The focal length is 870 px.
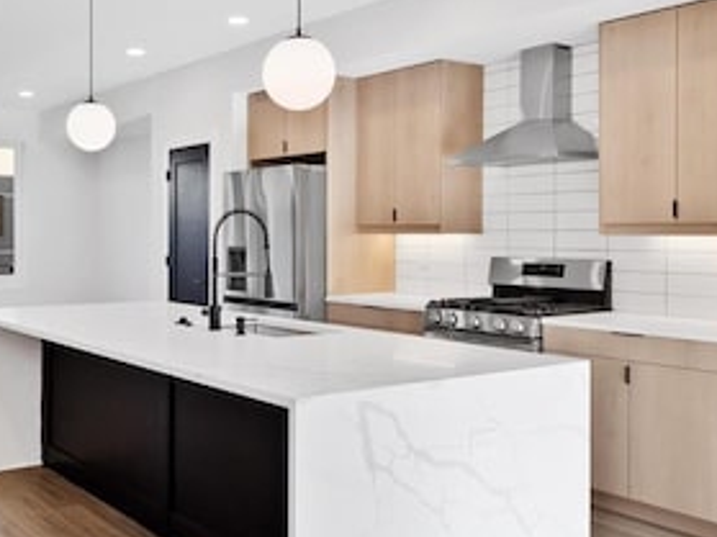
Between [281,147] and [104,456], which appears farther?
[281,147]

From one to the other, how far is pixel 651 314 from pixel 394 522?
9.03 ft

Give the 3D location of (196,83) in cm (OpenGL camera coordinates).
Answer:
(-125, 142, -656)

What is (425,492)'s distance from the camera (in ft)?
7.78

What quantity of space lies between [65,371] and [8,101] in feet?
15.9

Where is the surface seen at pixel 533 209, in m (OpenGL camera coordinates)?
(0.96, 0.34, -5.19)

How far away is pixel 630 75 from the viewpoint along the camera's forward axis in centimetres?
432

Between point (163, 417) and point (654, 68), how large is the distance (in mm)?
2713

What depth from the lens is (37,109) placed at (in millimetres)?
8799

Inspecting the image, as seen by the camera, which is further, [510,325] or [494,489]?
[510,325]

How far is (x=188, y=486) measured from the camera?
10.9 ft

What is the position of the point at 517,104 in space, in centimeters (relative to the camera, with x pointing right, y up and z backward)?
(90, 96, -529)

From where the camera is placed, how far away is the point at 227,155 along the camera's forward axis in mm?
6263

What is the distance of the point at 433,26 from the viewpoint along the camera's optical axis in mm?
4806

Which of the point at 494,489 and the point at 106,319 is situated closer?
the point at 494,489

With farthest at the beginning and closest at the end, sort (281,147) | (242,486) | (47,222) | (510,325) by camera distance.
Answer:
(47,222), (281,147), (510,325), (242,486)

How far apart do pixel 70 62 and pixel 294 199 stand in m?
2.29

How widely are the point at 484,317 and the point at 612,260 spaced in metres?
0.80

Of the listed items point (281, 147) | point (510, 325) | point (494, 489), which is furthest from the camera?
point (281, 147)

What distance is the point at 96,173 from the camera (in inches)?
380

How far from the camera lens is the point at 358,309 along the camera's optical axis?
5.37 meters

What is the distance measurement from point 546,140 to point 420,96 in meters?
0.95

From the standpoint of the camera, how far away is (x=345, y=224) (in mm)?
5744
